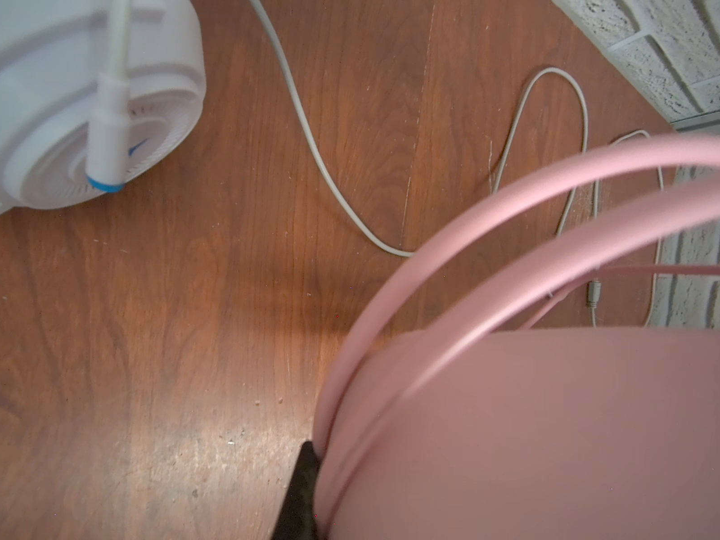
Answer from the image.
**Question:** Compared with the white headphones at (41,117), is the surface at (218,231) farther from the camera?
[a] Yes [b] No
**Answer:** [a]

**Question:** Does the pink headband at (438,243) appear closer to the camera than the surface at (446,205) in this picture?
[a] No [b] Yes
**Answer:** [b]

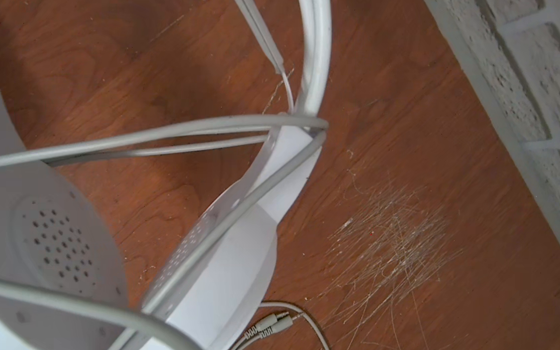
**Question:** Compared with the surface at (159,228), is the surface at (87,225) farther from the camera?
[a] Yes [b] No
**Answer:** [b]

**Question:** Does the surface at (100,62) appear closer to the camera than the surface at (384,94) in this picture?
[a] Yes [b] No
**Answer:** [a]

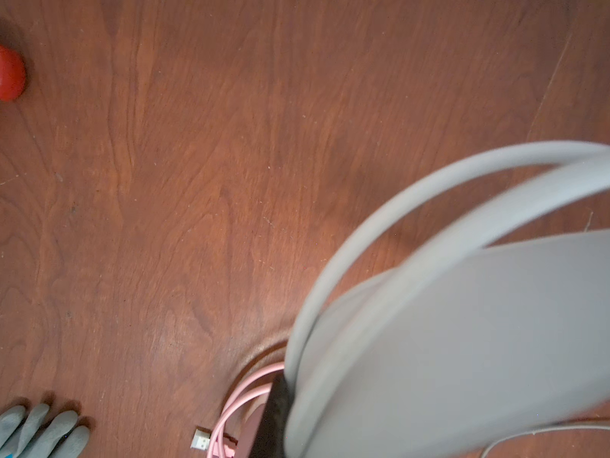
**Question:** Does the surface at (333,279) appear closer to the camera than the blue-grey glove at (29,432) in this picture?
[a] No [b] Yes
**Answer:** [b]

